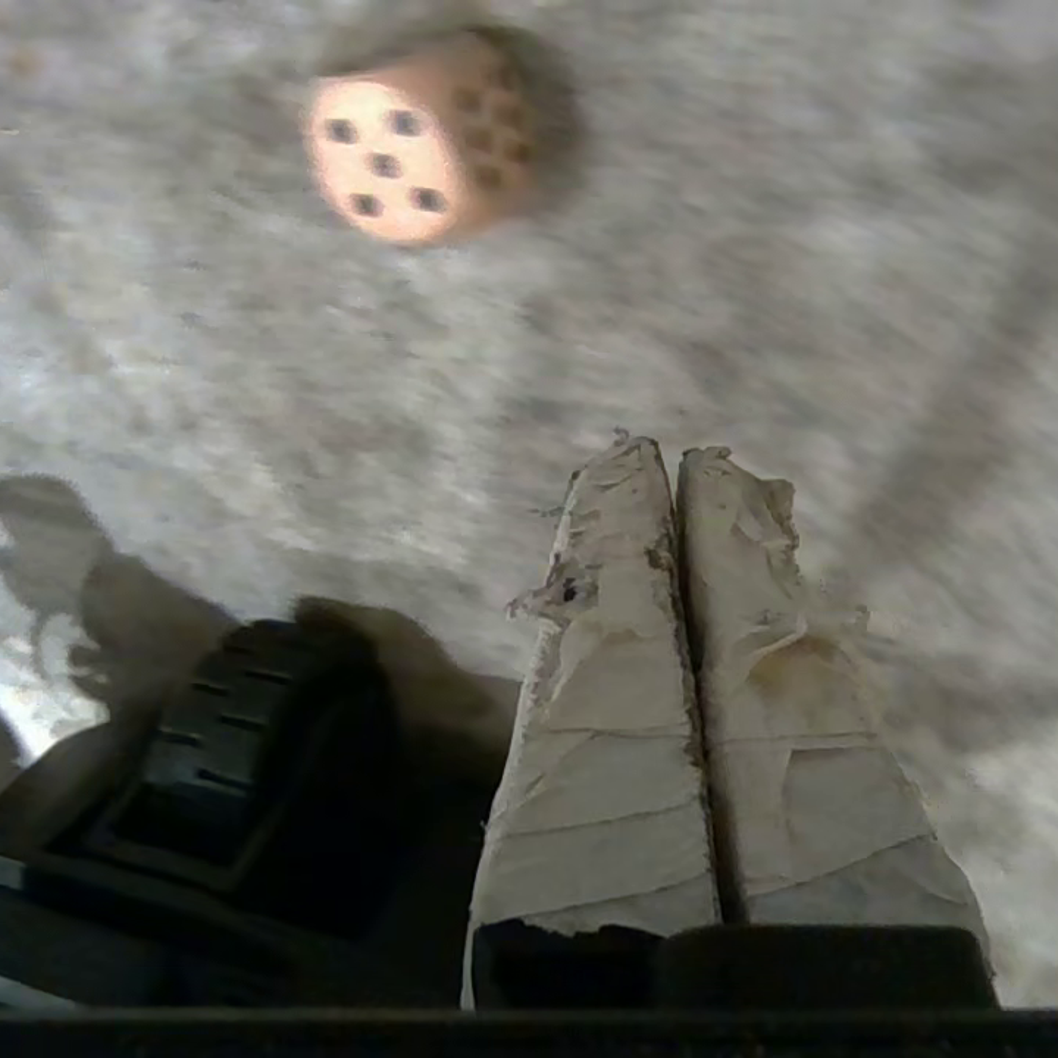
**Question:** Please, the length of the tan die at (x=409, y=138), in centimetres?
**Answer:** around 7.0 cm

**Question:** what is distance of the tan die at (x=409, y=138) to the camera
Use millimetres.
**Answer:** around 266 mm

